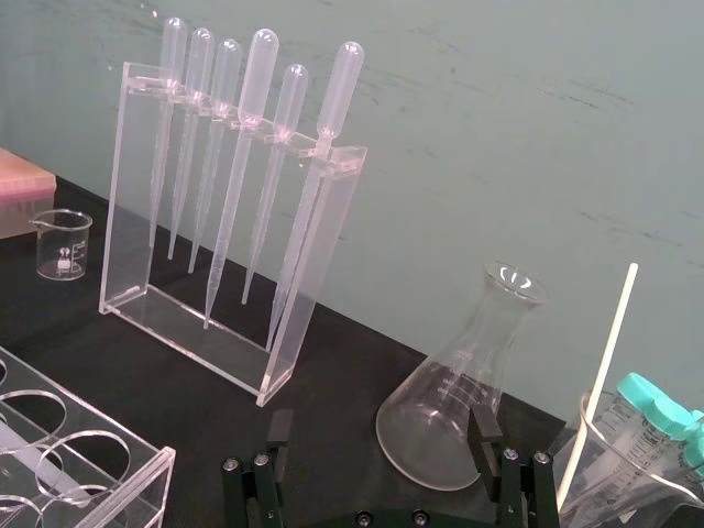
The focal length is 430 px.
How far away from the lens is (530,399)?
699 millimetres

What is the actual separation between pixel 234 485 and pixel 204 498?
0.122m

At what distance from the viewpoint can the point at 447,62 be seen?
1.923 ft

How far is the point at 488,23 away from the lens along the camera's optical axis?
556 millimetres

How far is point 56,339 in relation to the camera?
0.306m

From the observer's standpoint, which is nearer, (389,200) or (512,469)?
(512,469)

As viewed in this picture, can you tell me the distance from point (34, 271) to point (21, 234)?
0.064 meters

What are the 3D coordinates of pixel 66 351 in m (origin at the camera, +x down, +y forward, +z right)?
(0.056, 0.298, -0.201)

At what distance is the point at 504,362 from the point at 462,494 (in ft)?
0.330

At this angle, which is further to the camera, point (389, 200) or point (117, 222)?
point (389, 200)

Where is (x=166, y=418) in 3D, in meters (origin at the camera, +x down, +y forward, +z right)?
(0.095, 0.278, -0.122)

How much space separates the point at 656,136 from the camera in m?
0.532

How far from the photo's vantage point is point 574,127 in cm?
55.8

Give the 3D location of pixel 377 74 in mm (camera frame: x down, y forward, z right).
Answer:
(-284, 621, 31)

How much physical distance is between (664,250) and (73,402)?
65.6 cm

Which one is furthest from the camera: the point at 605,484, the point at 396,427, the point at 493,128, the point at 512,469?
the point at 493,128

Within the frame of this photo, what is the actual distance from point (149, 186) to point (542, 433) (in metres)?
0.385

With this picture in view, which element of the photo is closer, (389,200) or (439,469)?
(439,469)

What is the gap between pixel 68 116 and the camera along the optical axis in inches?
33.08

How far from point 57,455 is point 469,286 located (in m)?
0.587

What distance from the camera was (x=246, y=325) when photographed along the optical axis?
15.36 inches

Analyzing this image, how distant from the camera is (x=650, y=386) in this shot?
0.874ft

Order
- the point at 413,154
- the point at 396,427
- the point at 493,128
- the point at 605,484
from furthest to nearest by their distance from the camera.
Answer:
the point at 413,154, the point at 493,128, the point at 396,427, the point at 605,484
